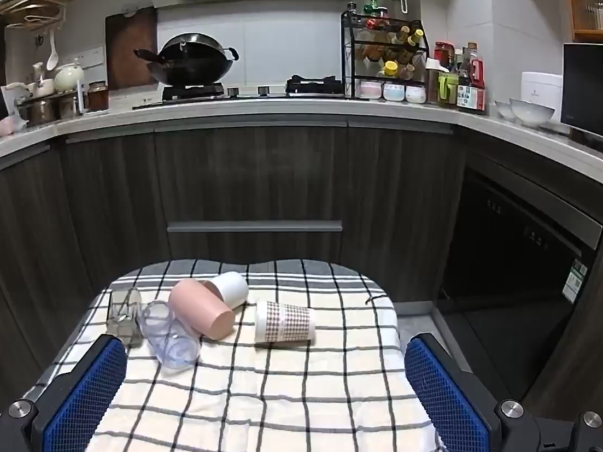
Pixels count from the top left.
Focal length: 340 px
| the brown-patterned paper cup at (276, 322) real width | 0.06 meters |
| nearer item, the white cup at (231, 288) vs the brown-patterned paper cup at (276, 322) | the brown-patterned paper cup |
